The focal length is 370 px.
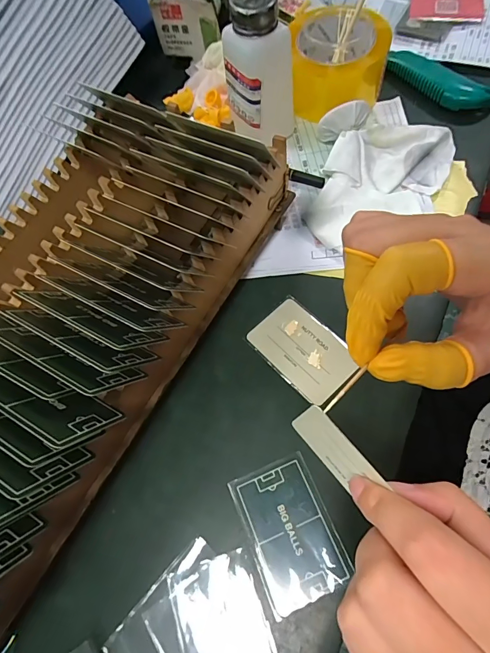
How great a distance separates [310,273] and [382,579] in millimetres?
254

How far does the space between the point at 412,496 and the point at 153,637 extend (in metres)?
0.20

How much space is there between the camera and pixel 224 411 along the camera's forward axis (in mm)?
297

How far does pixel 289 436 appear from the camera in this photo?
0.918 feet

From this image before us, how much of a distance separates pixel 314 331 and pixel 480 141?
0.910 feet

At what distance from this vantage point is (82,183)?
33.0cm

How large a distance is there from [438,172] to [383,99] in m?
0.12

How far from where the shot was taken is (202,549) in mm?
255

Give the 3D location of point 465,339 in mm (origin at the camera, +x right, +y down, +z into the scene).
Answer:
(98, 6, 164)

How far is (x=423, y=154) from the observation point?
0.37 meters

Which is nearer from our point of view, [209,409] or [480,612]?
[480,612]

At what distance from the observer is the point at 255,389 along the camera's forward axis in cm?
30.1

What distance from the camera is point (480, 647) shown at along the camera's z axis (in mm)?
107

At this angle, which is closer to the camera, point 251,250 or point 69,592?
point 69,592

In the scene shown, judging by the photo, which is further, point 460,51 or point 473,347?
point 460,51

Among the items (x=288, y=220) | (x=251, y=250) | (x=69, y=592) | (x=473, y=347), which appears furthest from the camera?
(x=288, y=220)

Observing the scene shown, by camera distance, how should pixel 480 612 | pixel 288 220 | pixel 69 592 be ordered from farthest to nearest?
1. pixel 288 220
2. pixel 69 592
3. pixel 480 612

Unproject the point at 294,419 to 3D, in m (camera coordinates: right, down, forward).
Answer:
(0.038, 0.072, 0.285)

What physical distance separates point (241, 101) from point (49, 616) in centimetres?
44.3

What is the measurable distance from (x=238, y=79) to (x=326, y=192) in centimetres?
13.0

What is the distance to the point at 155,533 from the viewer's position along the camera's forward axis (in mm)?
264

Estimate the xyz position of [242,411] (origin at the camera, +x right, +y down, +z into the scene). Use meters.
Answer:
(-0.002, 0.067, 0.295)

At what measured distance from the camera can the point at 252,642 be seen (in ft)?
0.75
